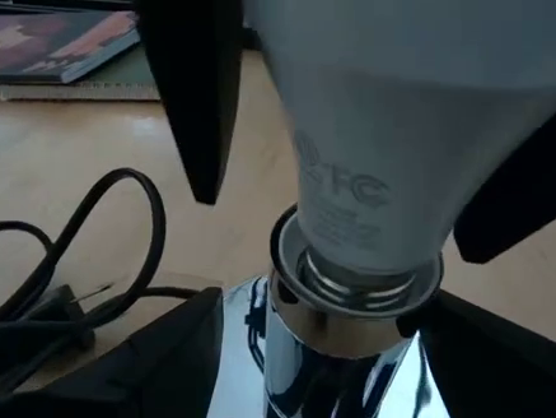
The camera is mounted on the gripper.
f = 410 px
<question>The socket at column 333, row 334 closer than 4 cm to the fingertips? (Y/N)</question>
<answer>Y.</answer>
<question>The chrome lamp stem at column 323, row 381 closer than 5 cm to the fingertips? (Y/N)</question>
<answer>Y.</answer>
